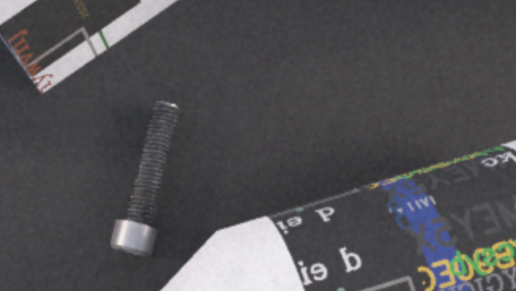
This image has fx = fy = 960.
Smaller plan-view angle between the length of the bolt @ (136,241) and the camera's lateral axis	77°
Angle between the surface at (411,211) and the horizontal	39°
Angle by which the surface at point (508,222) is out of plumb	73°
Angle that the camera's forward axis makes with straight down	12°
